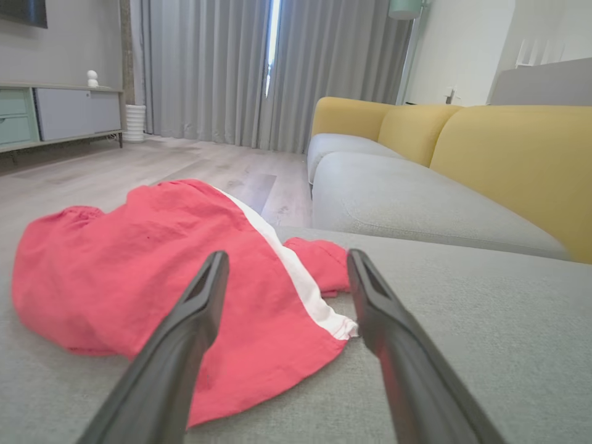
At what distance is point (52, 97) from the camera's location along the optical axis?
180.2 cm

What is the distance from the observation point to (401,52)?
3301mm

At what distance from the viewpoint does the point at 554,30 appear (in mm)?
1592

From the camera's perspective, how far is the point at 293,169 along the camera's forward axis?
2.724 meters

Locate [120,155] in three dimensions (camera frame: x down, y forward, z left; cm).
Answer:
(-53.9, 241.3, 142.5)

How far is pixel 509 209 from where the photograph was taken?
38.74 inches

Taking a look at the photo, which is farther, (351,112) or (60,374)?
(351,112)

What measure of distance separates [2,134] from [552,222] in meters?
2.430

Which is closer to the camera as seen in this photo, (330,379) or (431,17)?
(330,379)

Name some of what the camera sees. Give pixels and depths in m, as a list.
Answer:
- garment [151, 271]: 0.227 m

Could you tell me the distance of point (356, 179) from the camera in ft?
3.227

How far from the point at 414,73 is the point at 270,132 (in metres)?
1.615

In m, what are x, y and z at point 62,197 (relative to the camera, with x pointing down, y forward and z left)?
(-0.124, 1.429, 1.147)

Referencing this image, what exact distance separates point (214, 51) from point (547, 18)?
2.923 meters

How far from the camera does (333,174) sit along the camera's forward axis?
3.758 feet

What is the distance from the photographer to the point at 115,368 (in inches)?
7.69

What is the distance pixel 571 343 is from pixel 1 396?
45.7 centimetres

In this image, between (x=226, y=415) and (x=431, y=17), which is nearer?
(x=226, y=415)
